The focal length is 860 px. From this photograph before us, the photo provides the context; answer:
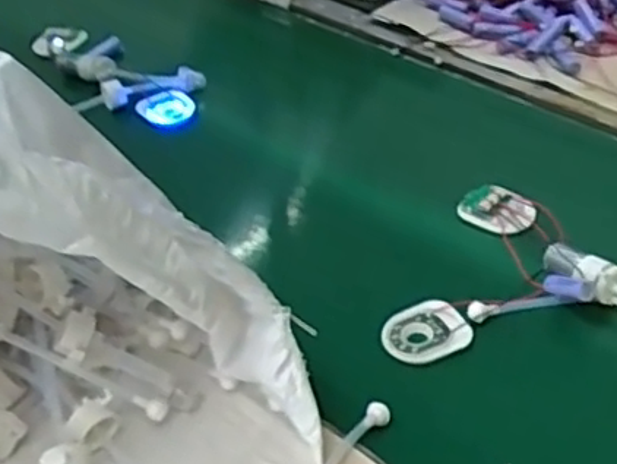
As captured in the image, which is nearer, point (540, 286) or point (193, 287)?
point (193, 287)

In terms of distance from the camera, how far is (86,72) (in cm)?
92.4

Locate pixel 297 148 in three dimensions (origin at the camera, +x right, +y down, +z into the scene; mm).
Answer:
(-14, -115, 1207)

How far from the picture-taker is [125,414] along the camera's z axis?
54.5 centimetres

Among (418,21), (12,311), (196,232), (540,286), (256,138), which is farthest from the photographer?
(256,138)

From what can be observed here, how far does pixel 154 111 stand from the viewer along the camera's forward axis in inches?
34.95

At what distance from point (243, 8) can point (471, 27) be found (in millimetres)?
337

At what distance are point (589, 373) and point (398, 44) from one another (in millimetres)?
466

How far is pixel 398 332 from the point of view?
0.589 metres

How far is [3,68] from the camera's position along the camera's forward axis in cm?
48.7

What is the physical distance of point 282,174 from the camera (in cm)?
125.4

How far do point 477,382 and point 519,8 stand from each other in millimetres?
489

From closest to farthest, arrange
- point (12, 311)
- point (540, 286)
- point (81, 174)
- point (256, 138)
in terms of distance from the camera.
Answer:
point (81, 174)
point (12, 311)
point (540, 286)
point (256, 138)

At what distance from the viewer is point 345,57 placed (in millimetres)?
1030

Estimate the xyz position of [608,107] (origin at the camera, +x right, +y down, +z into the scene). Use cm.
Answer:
(27.9, -11.6, 78.5)

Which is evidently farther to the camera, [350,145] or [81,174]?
[350,145]

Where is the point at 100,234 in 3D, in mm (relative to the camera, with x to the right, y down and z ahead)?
(-96, 2, 408)

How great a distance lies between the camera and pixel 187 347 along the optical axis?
0.575 m

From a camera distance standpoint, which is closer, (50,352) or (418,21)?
(50,352)

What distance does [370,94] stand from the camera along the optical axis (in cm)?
101.8

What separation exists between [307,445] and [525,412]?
0.595 ft

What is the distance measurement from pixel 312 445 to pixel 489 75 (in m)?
0.505

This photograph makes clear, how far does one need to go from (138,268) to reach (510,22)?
23.86 inches
